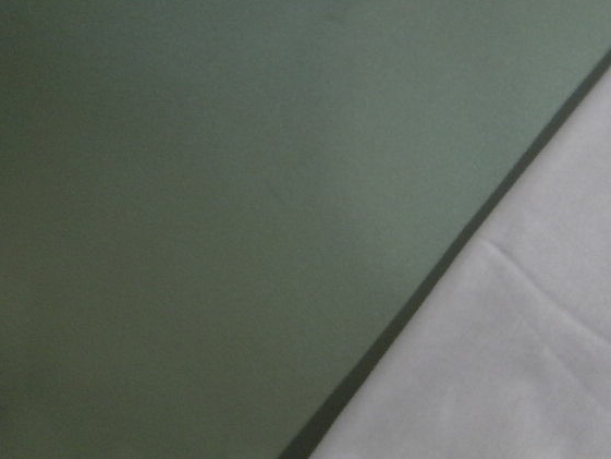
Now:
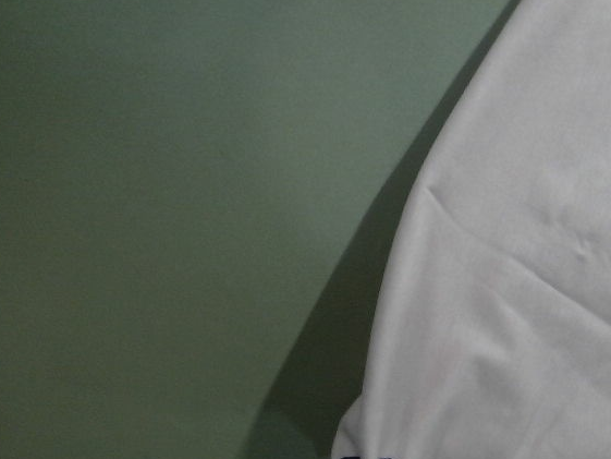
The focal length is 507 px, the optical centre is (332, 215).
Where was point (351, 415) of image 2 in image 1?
out of view
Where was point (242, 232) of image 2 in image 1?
[288, 279]
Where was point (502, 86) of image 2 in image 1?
[603, 132]
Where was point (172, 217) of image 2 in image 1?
[213, 255]
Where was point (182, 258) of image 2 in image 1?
[220, 303]
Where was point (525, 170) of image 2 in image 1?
out of view
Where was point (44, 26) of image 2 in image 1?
[93, 33]
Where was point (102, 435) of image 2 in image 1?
out of view
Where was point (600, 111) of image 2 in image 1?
out of view
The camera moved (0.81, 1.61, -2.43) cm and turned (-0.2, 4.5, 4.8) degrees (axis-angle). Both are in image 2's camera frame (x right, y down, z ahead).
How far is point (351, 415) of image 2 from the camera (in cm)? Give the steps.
Same point in image 1: out of view, so can't triangulate
Estimated depth ≈ 16.8 cm
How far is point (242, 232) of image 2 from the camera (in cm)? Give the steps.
Same point in image 1: (288, 279)
Lens distortion: small
Corrected for the turn = (288, 279) rotated by (0.2, -4.5, -4.8) degrees = (253, 283)
Parallax in y = 283 - 232 = 51 px
Pixels from centre = 283 - 215 = 68 px
Depth = (focal length · move down - pixels from centre · move ahead) / parallax = (507 · 1.61 - 68 · (-2.43)) / 51 = (816.27 - (-165.24)) / 51 = 981.51 / 51 = 19.2 cm
